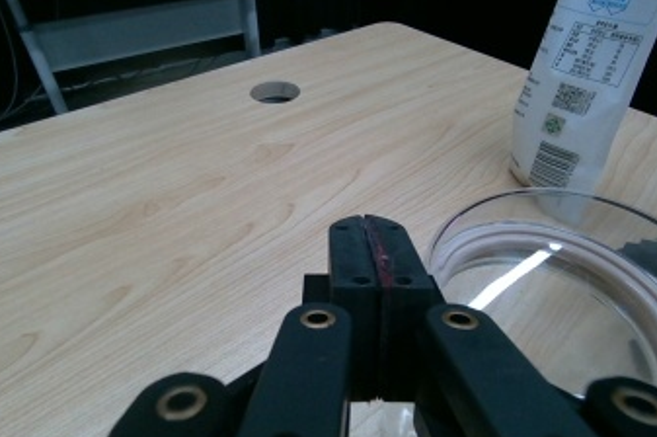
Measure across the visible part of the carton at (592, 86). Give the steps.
Real size ≈ 6.0 cm
Opposite edges: (532, 61), (627, 101)
Apparent size = √((627 − 532)² + (101 − 61)²) = 103 px
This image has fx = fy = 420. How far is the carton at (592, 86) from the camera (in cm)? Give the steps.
Depth = focal length × real size / apparent size = 420 × 6.0 / 103 = 24.5 cm
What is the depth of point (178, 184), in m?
0.313
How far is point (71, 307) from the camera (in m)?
0.232
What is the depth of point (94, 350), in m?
0.214
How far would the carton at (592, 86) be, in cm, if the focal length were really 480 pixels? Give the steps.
Depth = focal length × real size / apparent size = 480 × 6.0 / 103 = 28.0 cm
